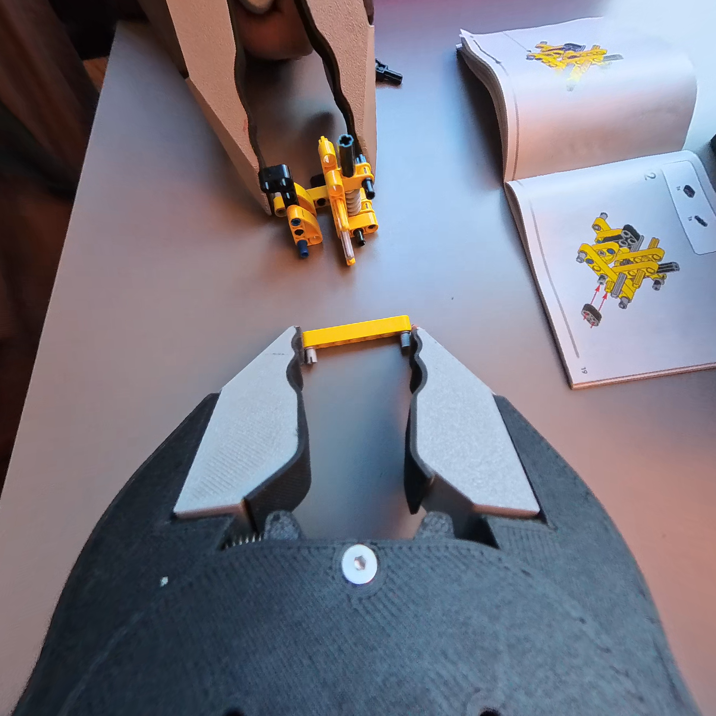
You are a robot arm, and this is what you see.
What's the spatial distance between pixel (312, 222) and the yellow beam near (355, 330)?
Options: 11.2 centimeters | 6.3 centimeters
6.3 centimeters
What's the camera's distance to pixel (693, 90)?
Options: 30.7 centimeters | 59.4 centimeters | 8.2 centimeters | 15.8 centimeters
15.8 centimeters
the yellow beam near (355, 330) further than 6 centimeters from cam
Options: Yes | No
Yes
How far does pixel (148, 332) lie from the point of view of this shot?
Options: 8.6 centimeters | 31.7 centimeters | 16.5 centimeters
16.5 centimeters
I'm trying to tell which is farther from the camera, pixel (130, 162) or pixel (160, 418).
Options: pixel (130, 162) | pixel (160, 418)
pixel (130, 162)
camera to pixel (312, 222) distance pls
Options: 4.0 centimeters | 6.4 centimeters | 15.9 centimeters | 10.1 centimeters
15.9 centimeters
